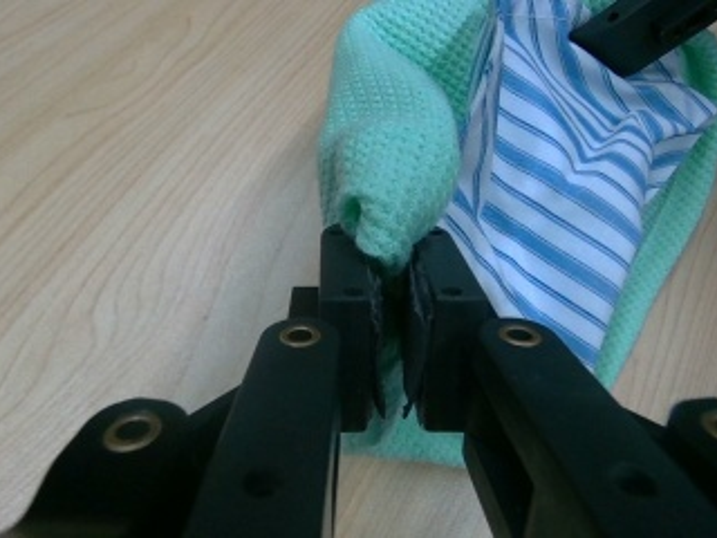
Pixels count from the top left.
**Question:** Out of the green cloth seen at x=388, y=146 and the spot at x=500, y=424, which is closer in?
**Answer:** spot at x=500, y=424

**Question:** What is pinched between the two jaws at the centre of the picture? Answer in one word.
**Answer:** Cloth

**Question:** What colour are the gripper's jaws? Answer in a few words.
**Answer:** Black

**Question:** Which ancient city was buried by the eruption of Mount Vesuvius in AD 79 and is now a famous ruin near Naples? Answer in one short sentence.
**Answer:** The city was Pompeii.

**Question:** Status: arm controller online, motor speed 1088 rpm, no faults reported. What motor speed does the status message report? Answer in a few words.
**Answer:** 1088 rpm

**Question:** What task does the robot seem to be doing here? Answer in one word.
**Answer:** Folding

